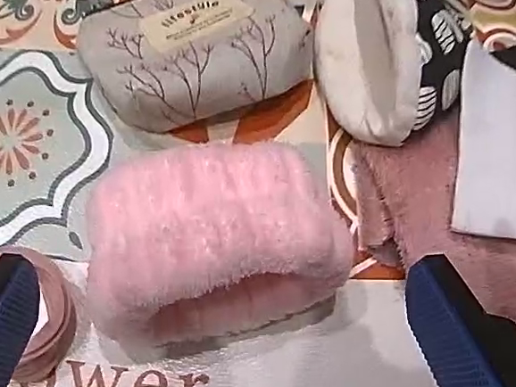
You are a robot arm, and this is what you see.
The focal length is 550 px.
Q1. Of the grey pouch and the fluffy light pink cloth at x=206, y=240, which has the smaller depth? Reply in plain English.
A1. The fluffy light pink cloth, by the look of it.

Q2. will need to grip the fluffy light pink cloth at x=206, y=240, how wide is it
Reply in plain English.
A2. Close to 7.9 centimetres.

